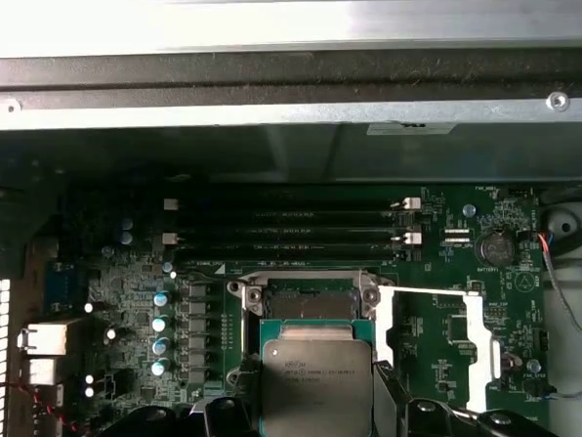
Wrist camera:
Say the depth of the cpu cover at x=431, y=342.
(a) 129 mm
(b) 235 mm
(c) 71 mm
(b)
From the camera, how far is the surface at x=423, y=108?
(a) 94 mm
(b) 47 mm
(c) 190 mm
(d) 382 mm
(a)
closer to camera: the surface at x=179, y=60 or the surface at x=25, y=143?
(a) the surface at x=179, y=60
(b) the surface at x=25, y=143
(a)
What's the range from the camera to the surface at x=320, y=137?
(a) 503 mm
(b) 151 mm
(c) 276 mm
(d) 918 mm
(b)
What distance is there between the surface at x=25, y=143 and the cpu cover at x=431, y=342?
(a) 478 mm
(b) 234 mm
(b)
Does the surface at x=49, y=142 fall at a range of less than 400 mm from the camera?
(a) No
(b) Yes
(b)
